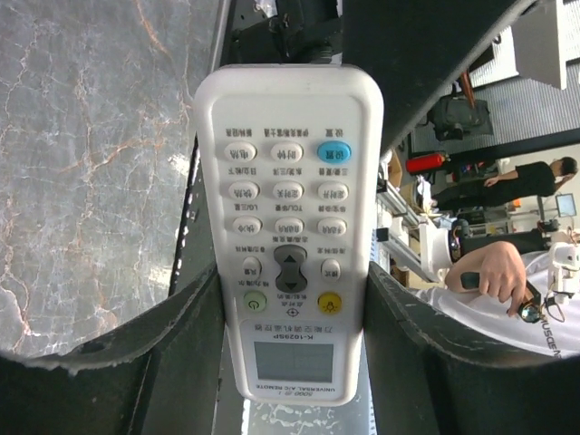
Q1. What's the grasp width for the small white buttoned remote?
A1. Somewhere near 47 millimeters.

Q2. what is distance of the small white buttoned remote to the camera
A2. Estimated at 99 millimeters.

